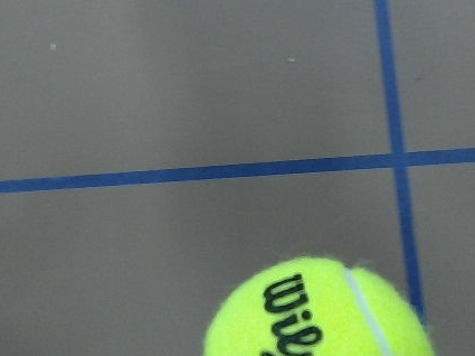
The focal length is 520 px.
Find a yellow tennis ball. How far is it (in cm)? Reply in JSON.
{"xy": [310, 317], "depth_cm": 11.4}
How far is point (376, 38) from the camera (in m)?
0.364
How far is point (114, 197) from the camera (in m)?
0.384
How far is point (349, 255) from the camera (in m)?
0.359
